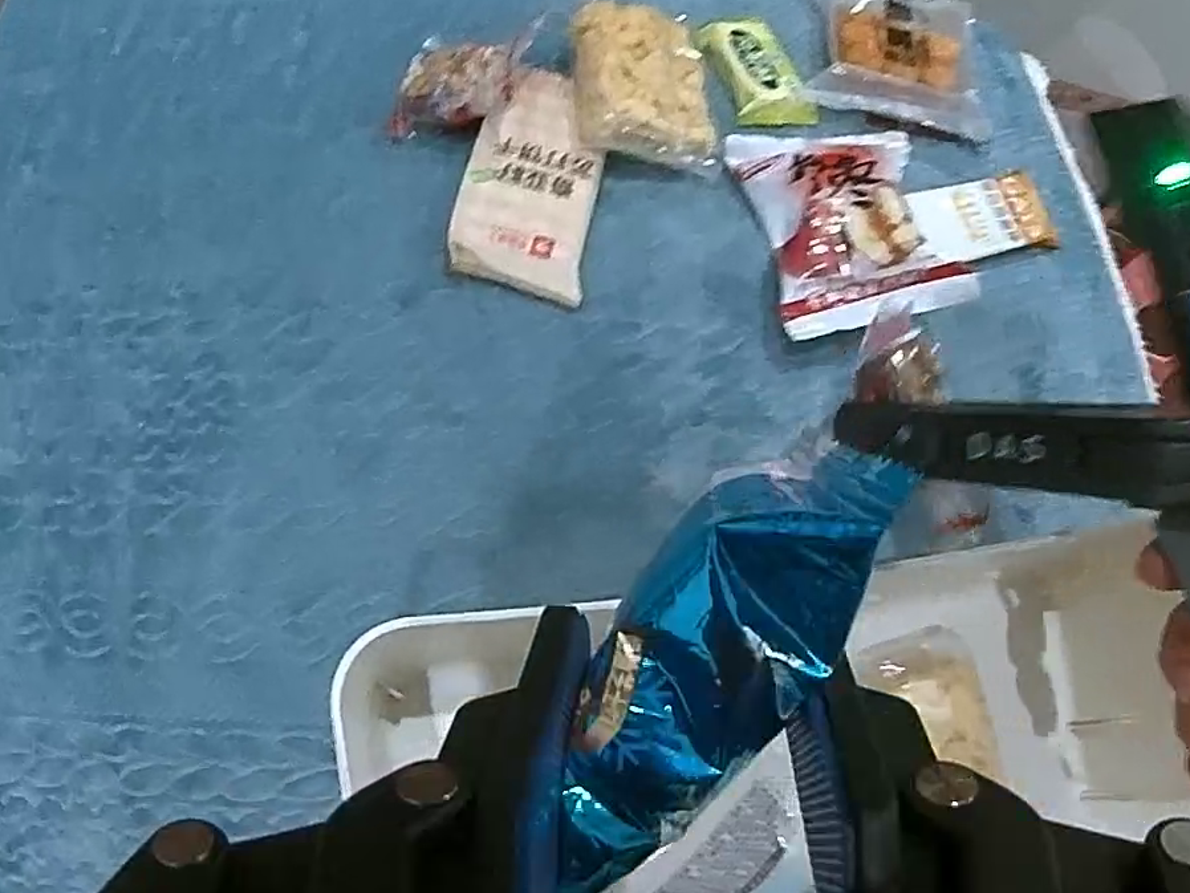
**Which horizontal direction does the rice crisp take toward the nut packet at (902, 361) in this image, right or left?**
right

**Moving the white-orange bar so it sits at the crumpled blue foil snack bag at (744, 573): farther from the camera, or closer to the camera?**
closer

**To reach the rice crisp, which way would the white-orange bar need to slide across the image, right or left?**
left

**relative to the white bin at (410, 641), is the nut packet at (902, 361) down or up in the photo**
up

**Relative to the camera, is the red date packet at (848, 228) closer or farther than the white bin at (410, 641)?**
farther

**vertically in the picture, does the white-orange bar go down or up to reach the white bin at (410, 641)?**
down

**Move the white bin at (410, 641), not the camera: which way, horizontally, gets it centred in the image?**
right

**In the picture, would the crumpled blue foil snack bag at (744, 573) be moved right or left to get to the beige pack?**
left

